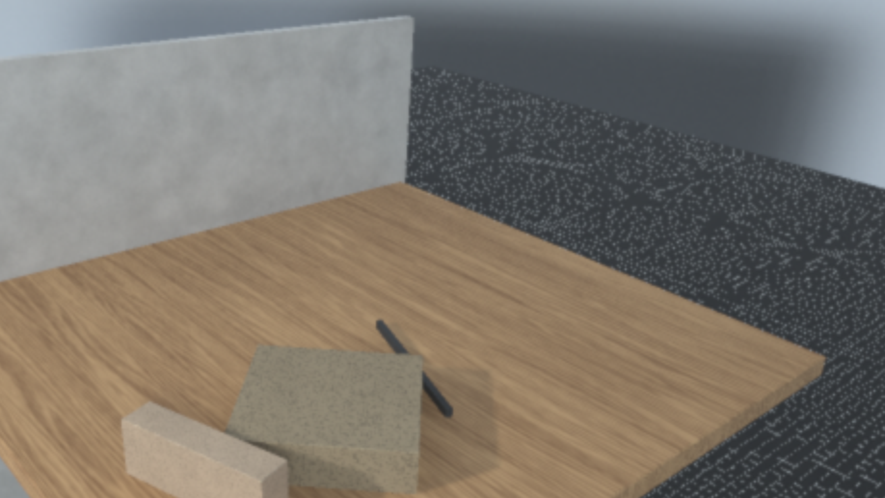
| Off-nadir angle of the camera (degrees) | 67° |
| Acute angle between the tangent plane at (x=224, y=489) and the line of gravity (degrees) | 0° |
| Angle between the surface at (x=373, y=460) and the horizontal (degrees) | 89° |
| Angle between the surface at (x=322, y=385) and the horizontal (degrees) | 0° |
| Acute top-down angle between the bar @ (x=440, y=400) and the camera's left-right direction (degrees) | 65° |
